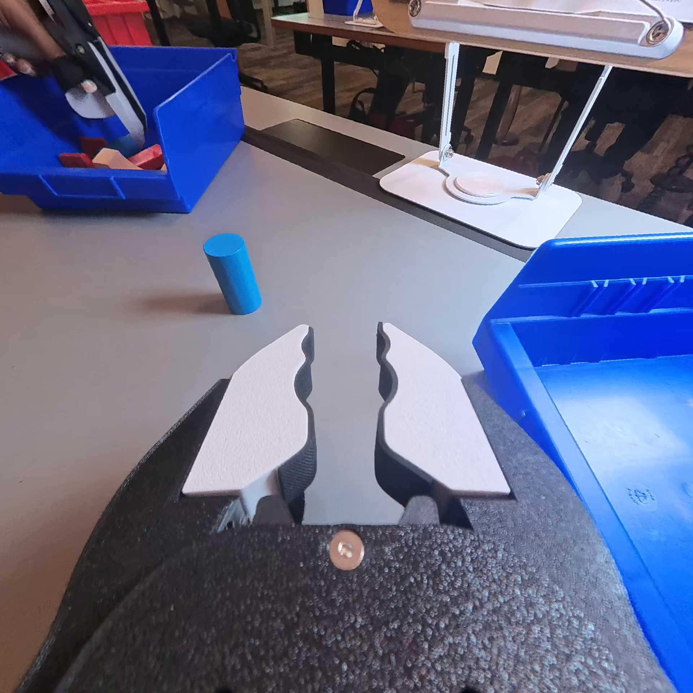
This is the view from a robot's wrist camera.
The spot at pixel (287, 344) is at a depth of 4.4 in.
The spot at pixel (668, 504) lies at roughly 6.6 in from the camera.
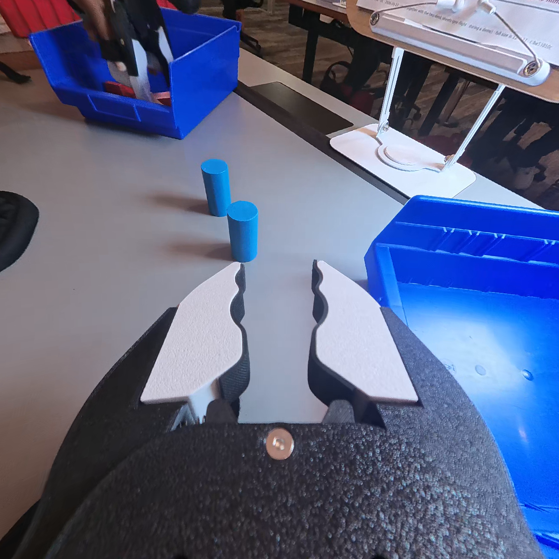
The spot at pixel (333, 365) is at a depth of 2.8 in.
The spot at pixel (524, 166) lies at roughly 62.9 in from the camera.
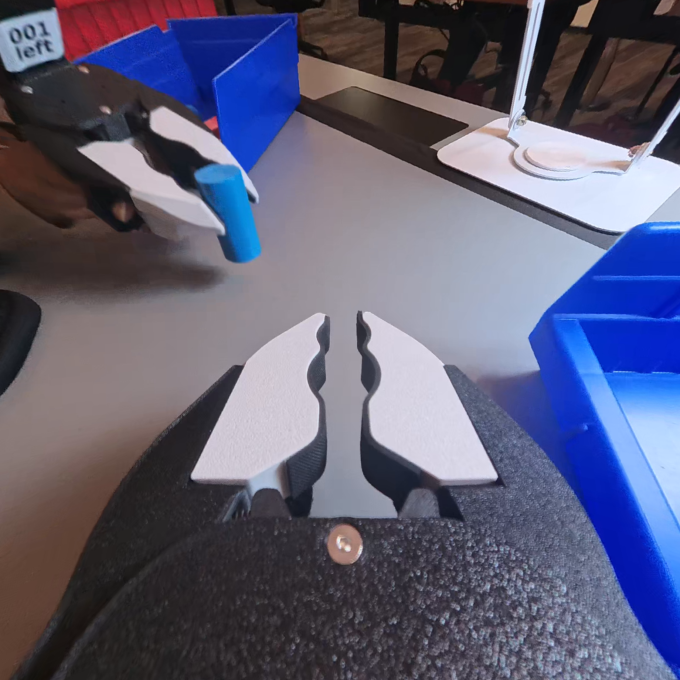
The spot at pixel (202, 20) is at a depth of 17.6 in.
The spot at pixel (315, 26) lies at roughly 150.7 in from the camera.
